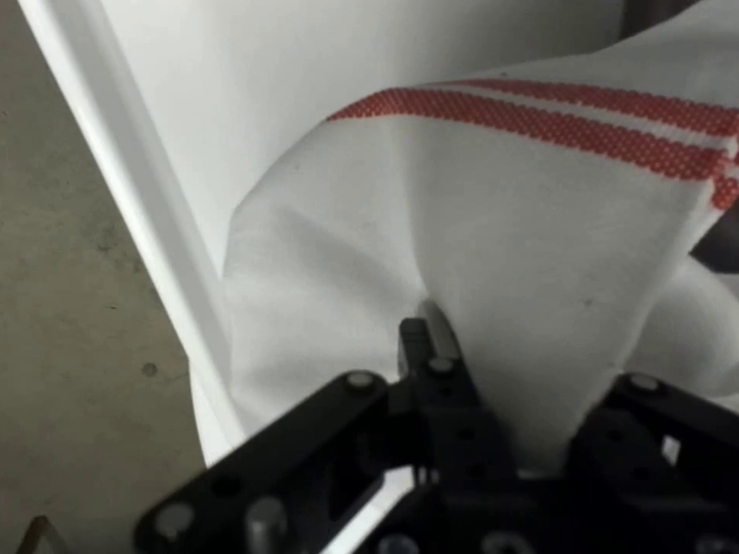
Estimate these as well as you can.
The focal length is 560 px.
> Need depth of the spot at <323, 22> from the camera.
10.6 in
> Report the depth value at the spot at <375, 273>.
6.5 in
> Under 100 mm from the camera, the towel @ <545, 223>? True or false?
False
